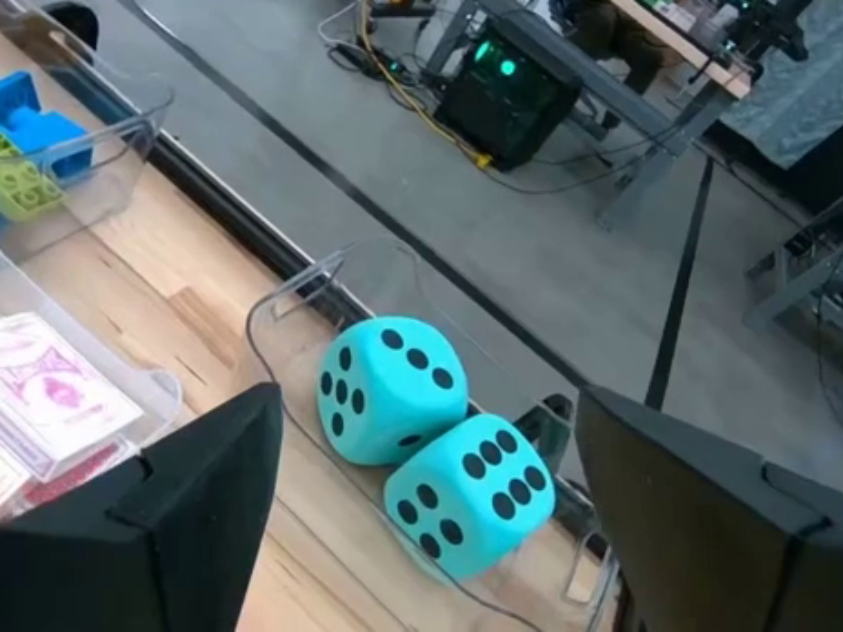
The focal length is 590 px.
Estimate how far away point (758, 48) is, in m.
2.85
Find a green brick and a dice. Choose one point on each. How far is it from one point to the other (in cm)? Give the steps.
Green brick: pixel (9, 184), depth ≈ 37.5 cm
Dice: pixel (395, 385), depth ≈ 37.9 cm
Gap in the image plane ≈ 27.7 cm
Depth gap = 37.9 − 37.5 = 0.4 cm
Total distance = √(gap in the image plane² + depth gap²) = √(27.7² + 0.4²) = 27.7 cm
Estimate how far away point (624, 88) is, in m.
2.68
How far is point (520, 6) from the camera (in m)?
2.75
